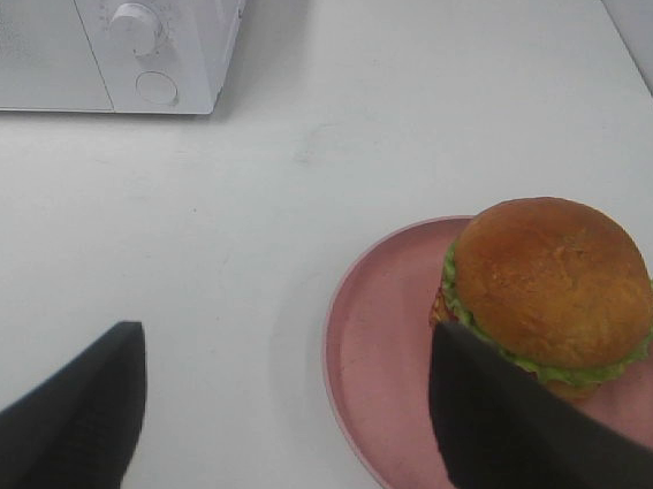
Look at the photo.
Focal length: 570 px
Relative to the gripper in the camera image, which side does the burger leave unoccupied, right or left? left
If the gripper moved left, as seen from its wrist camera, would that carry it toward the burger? no
